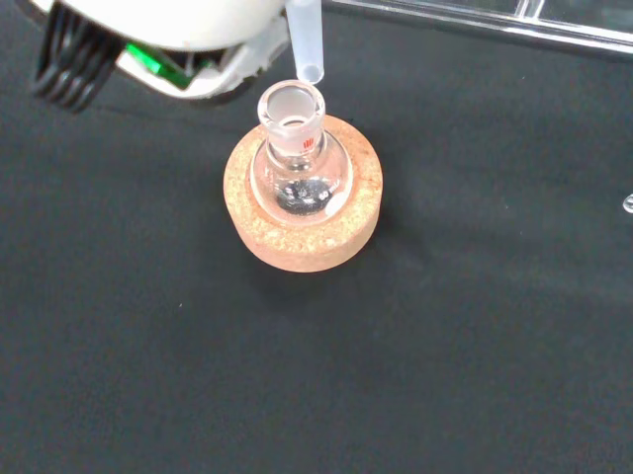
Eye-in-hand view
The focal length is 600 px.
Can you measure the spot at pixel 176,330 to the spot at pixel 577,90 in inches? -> Between the spot at pixel 176,330 and the spot at pixel 577,90, the distance is 10.3 inches.
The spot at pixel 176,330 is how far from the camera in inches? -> As far as I can tell, the spot at pixel 176,330 is 11.9 inches from the camera.
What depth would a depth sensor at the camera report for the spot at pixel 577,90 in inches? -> The distance from the camera to the spot at pixel 577,90 comes out to 13.8 inches.
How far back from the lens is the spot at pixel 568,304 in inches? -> The spot at pixel 568,304 lies at roughly 11.9 inches from the camera.
